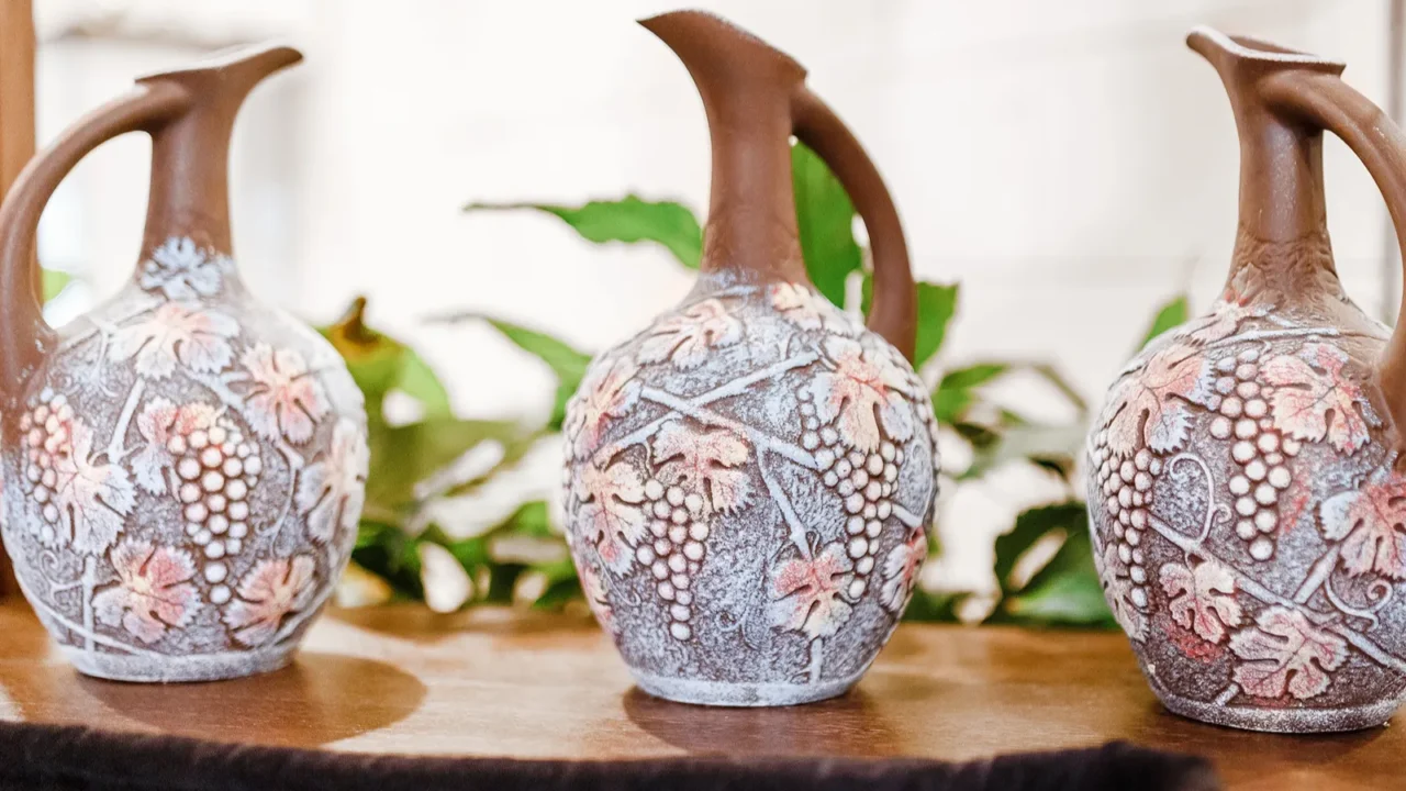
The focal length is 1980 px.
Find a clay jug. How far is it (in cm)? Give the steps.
Pixel: (757, 422)
Edge pixels: (739, 704), (773, 51)
Apparent size = sqrt((773 - 739)**2 + (704 - 51)**2) = 654 px
True size ~ 25.5 cm
Distance = focal length * true size / apparent size = 1980 * 25.5 / 654 = 77.2 cm
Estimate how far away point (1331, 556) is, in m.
0.712
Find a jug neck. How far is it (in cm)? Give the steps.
Pixel: (741, 146)
Edge pixels: (716, 18), (767, 281)
Apparent size = sqrt((767 - 716)**2 + (281 - 18)**2) = 268 px
True size ~ 10.9 cm
Distance = focal length * true size / apparent size = 1980 * 10.9 / 268 = 80.5 cm
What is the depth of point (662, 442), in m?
0.757
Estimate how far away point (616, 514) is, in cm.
76.7
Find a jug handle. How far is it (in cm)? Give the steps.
Pixel: (873, 214)
Edge pixels: (803, 85), (910, 360)
Apparent size = sqrt((910 - 803)**2 + (360 - 85)**2) = 295 px
True size ~ 12.6 cm
Distance = focal length * true size / apparent size = 1980 * 12.6 / 295 = 84.6 cm
